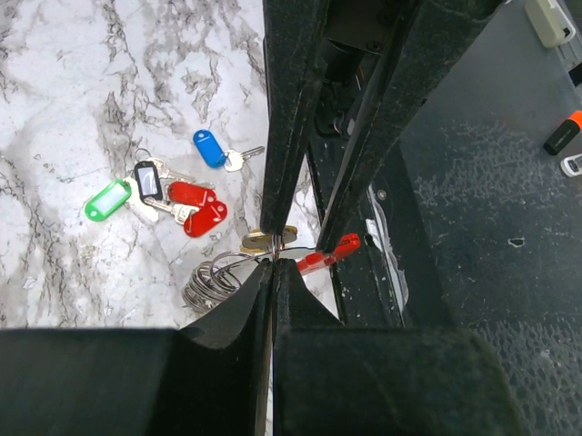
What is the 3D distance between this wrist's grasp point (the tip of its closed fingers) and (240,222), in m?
0.23

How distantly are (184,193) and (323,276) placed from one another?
0.17 m

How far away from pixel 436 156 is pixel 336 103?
15.1cm

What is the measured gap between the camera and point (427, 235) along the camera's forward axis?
0.42 meters

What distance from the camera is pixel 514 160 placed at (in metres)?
0.51

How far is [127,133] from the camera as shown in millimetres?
368

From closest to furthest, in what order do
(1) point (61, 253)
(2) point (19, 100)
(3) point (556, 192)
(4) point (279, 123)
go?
(4) point (279, 123) → (1) point (61, 253) → (2) point (19, 100) → (3) point (556, 192)

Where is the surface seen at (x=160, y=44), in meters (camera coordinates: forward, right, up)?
(0.414, -0.157, 0.208)

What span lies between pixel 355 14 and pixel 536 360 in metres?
0.45

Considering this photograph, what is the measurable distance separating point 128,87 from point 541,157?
56.9 centimetres

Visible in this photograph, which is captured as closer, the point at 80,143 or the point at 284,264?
the point at 284,264

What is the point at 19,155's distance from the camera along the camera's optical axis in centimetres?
33.2

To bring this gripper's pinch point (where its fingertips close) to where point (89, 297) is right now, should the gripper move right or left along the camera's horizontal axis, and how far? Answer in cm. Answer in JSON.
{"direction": "left", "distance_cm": 17.2}

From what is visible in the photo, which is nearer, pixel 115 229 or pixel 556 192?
pixel 115 229

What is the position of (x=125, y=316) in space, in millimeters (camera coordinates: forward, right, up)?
(312, -149, -83)

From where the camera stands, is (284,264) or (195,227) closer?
(284,264)

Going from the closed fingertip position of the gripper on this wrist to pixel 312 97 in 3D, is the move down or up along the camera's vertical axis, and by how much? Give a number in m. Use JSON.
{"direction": "up", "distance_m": 0.050}

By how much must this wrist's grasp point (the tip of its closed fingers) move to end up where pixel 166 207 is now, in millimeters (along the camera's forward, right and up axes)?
(202, -118, 34)

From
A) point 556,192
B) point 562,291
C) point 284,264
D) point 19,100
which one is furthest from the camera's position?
point 556,192

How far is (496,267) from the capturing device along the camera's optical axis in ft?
1.43

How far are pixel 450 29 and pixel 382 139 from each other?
2.8 centimetres

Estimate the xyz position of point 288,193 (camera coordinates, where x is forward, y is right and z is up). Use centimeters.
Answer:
(10.6, -0.2, 0.9)

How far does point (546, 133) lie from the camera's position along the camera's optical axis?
1.794ft

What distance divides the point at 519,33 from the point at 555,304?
0.47m

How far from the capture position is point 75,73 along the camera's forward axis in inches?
14.71

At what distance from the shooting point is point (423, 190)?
1.457 ft

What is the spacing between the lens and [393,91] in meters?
0.09
